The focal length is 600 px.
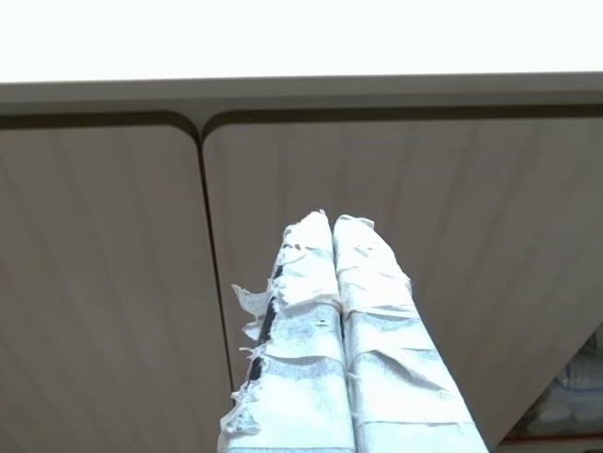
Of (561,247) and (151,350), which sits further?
(151,350)

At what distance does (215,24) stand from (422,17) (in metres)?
0.149

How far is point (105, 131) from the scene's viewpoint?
423 mm

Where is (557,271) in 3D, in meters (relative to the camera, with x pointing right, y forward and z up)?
(0.251, 0.596, -0.044)

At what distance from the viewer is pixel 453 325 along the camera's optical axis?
66.7 centimetres

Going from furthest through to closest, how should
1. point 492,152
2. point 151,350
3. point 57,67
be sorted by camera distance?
1. point 151,350
2. point 492,152
3. point 57,67

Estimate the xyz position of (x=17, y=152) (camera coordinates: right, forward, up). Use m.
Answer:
(-0.207, 0.433, 0.054)

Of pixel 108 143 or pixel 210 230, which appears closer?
pixel 108 143

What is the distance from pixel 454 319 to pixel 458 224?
165 mm

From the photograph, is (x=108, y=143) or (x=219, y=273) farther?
(x=219, y=273)

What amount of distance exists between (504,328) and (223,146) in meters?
0.407

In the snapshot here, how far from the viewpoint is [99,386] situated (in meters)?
0.731

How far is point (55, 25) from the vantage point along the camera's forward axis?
17.06 inches

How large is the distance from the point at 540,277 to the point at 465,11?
0.280 m

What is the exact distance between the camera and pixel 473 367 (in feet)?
2.471

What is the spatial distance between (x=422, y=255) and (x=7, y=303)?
1.335ft

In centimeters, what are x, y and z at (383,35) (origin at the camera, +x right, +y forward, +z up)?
(5.7, 43.4, 13.3)

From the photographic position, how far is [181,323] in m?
0.628

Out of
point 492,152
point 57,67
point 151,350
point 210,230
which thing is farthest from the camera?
point 151,350

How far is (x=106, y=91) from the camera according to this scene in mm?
400

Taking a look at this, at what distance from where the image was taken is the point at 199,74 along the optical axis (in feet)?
1.314

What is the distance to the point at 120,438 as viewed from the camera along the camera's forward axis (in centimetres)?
87.4

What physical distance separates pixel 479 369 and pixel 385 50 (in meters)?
0.482
